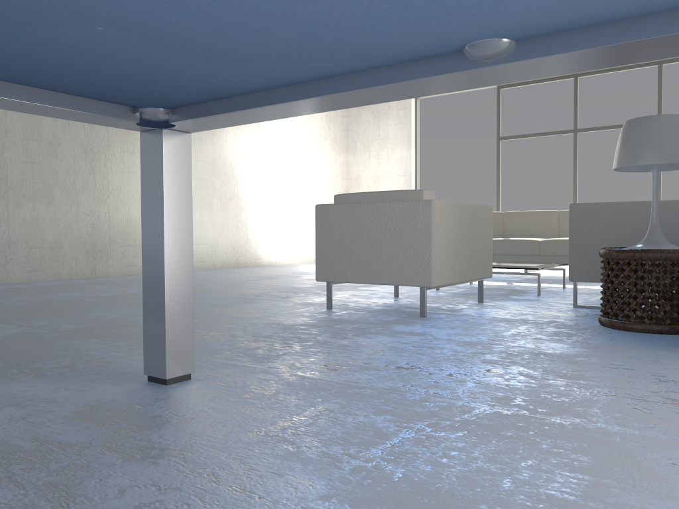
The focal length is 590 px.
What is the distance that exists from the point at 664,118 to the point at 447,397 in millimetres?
1746

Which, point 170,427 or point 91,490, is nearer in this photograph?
point 91,490

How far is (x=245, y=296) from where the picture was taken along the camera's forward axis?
4025mm

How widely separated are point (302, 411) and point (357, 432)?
193mm

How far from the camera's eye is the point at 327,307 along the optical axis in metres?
3.33

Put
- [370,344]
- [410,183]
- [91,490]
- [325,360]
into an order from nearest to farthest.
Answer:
[91,490] < [325,360] < [370,344] < [410,183]

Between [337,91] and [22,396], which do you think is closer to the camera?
[337,91]

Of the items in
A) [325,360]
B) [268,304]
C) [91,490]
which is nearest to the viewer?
[91,490]

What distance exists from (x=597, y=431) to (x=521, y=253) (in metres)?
4.39

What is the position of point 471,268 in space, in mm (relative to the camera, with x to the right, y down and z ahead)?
(738, 80, 3298)

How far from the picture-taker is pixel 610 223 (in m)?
3.17

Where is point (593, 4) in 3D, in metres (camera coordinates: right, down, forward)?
(0.37, -0.36, 0.85)

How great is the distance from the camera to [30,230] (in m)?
5.41

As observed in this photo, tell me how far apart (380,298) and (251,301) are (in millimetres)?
836

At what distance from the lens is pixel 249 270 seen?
22.7 feet

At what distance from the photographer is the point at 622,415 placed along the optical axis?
4.46ft

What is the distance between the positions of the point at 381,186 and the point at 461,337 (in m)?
6.87

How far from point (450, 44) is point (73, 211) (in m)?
5.48

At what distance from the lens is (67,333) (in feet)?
8.31

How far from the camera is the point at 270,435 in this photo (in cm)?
124

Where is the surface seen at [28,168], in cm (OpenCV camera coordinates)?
(-285, -79, 539)

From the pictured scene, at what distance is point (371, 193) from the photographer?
3195mm

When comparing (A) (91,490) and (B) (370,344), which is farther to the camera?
(B) (370,344)
